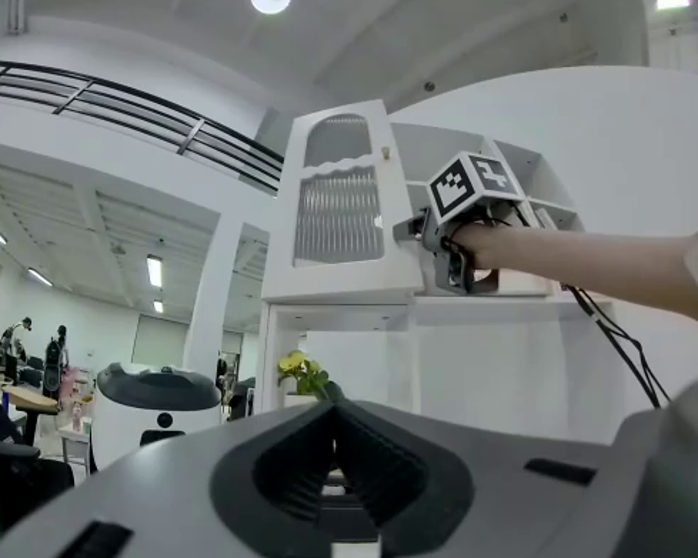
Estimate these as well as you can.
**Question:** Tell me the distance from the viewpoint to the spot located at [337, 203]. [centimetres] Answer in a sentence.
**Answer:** It's about 46.8 centimeters away.

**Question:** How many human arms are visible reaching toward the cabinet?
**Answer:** One human arm is visible.

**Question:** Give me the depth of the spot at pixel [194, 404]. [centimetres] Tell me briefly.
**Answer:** About 58.7 centimeters from the camera.

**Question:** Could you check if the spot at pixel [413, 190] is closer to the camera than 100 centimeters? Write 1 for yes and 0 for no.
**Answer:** 1

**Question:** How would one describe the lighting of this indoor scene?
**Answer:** The scene is brightly and fairly evenly lit.

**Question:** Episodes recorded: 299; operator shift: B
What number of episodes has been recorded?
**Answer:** 299 episodes

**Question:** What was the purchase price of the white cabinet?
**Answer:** The purchase price of the cabinet cannot be determined from the photo.

